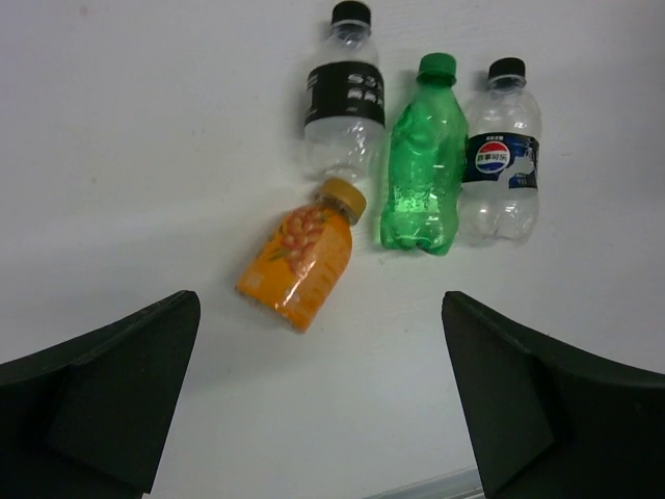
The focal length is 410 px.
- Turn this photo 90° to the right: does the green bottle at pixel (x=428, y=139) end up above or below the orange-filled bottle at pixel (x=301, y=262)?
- below
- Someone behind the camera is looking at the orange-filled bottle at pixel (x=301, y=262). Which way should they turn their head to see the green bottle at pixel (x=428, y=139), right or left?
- right
